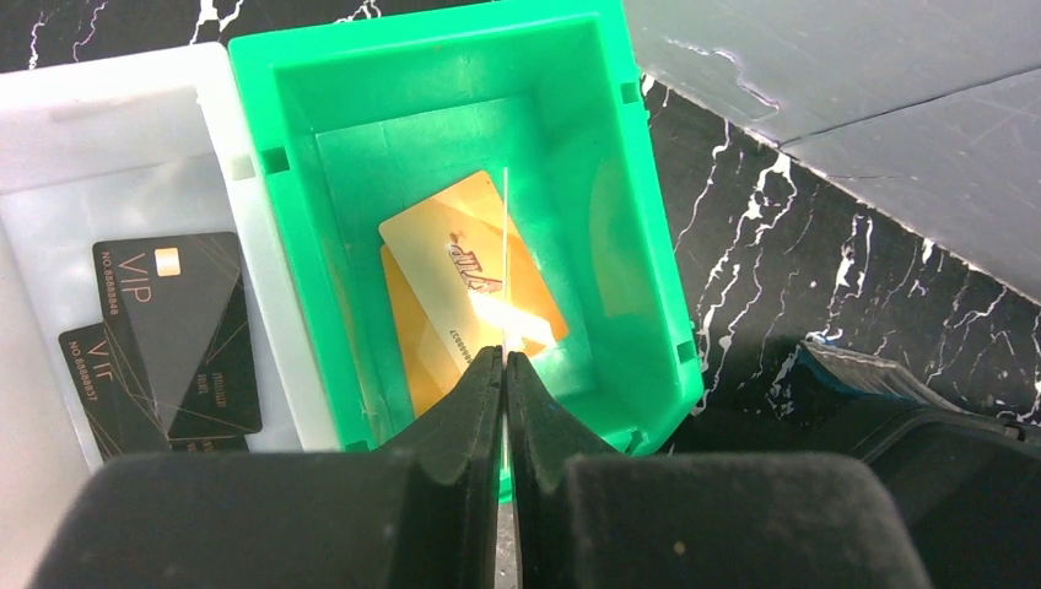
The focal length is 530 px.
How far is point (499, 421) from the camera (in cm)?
10.6
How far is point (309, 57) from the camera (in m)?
0.150
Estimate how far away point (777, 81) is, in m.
0.220
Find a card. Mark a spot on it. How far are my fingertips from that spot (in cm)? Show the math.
Where the fingertips would meet: at (502, 362), depth ≈ 14.9 cm
Card: at (171, 293), depth ≈ 21.5 cm
Ahead = object depth - fingertip depth = 21.5 - 14.9 = 6.6 cm
Right of the fingertips ≈ -13.7 cm
Down from the fingertips ≈ -2.0 cm
Total distance = √(ahead² + right² + down²) = √(6.6² + (-13.7)² + (-2.0)²) = 15.3 cm
